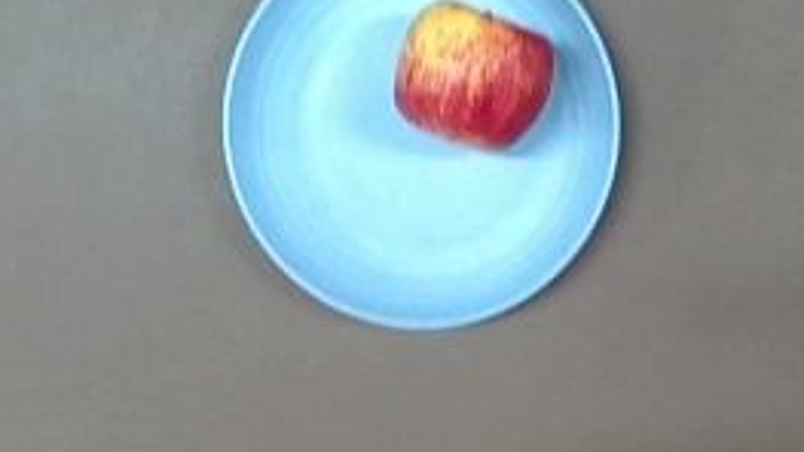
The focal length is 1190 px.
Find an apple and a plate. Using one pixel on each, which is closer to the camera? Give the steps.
Apple: pixel (475, 71), depth ≈ 54.0 cm
Plate: pixel (408, 230), depth ≈ 61.9 cm
Depths: 54.0 < 61.9
Closer: apple
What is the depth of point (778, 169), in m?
0.610
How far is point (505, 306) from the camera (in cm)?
61.1
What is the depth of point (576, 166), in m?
0.600
